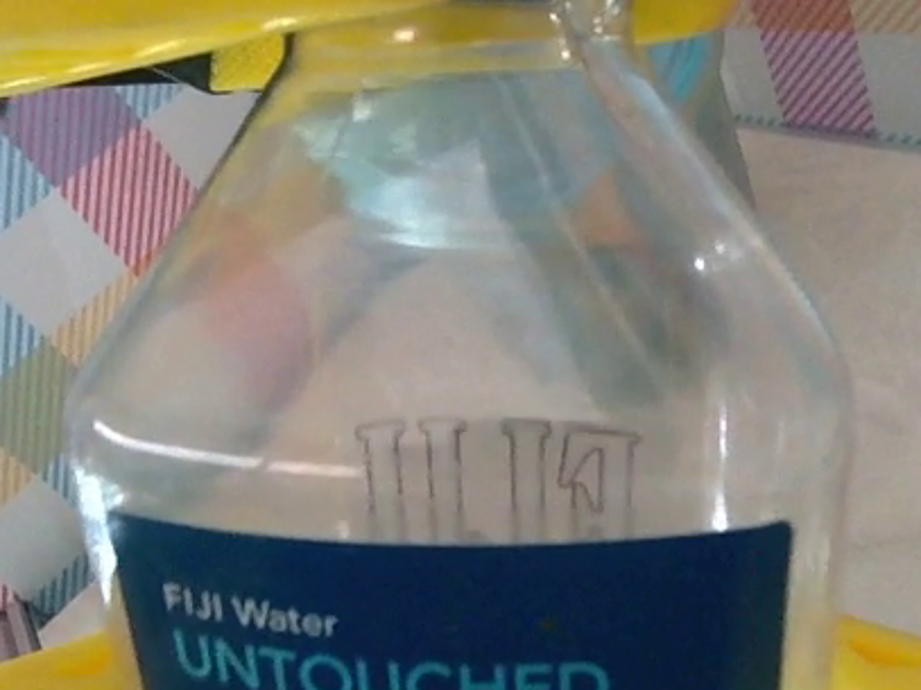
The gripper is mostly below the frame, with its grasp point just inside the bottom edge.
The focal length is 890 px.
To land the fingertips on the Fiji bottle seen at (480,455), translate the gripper 0.001 metres left, 0.041 metres up and 0.023 metres back.
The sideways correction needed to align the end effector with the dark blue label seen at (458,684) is 0.002 metres left.
